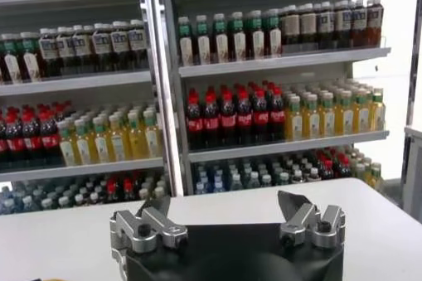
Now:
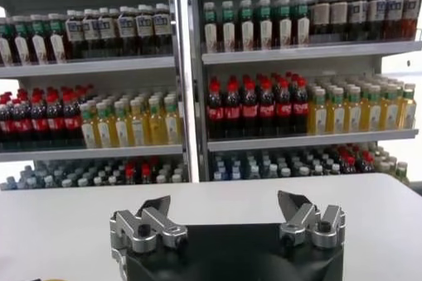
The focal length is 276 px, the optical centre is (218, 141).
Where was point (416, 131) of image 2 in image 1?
[387, 132]
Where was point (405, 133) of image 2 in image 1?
[377, 135]
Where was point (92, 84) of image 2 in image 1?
[69, 101]
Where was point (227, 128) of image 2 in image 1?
[207, 139]
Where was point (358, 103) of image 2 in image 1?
[332, 108]
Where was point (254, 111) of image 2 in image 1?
[233, 121]
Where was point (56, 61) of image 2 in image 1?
[31, 80]
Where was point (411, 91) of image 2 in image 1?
[380, 95]
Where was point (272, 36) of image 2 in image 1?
[246, 47]
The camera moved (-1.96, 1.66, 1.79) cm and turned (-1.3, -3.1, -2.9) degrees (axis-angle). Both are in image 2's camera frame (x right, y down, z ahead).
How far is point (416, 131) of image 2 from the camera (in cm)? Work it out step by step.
In image 1: (387, 132)
Lens distortion: small
Corrected for the turn = (387, 132) rotated by (1.3, 3.1, 2.9) degrees = (409, 135)
Disparity in x = 409 − 416 = -7 px, too small to triangulate
Depth ≈ 113.4 cm
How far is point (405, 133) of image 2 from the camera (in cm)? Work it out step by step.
In image 1: (377, 135)
Lens distortion: small
Corrected for the turn = (377, 135) rotated by (1.3, 3.1, 2.9) degrees = (398, 137)
Disparity in x = 398 − 405 = -7 px, too small to triangulate
Depth ≈ 113.0 cm
